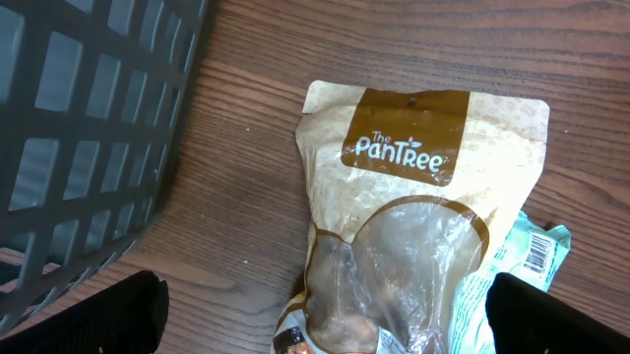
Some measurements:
How much more must the gripper move forward for its fingers to be level with the snack pouch located at column 423, row 158, in cm? Answer: 10.9 centimetres along the approach axis.
How far is the pale green packet from the end effector fingertips, in cm? Answer: Estimated at 18.9 centimetres.
Side of the snack pouch located at column 423, row 158 with respect to the end effector: left or right? Answer: Hmm, right.
